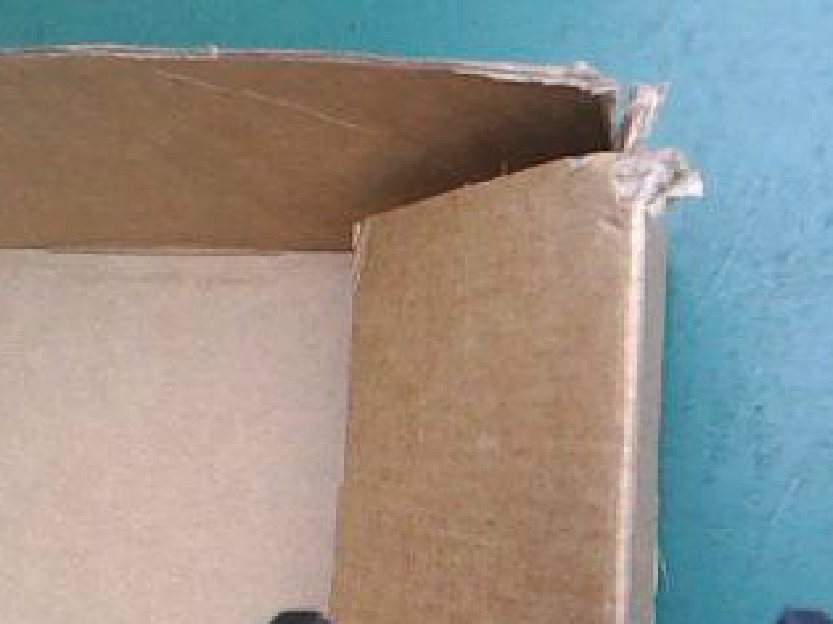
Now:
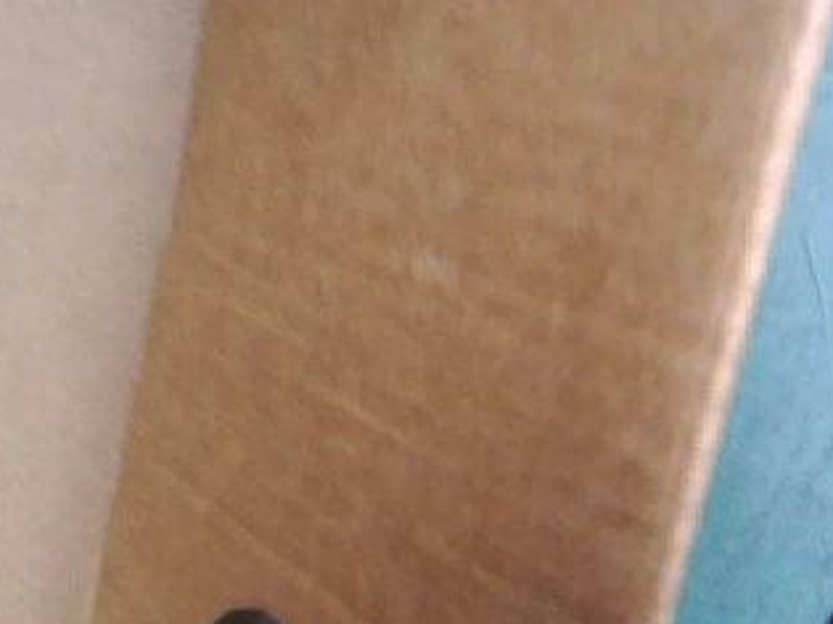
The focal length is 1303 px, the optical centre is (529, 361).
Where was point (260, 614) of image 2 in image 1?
on the gripper
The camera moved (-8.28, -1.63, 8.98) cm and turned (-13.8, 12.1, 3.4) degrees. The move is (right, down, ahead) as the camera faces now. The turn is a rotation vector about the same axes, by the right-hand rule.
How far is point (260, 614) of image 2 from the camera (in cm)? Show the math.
Same point in image 1: it moves with the camera, so can't triangulate
Estimated depth ≈ 11.7 cm
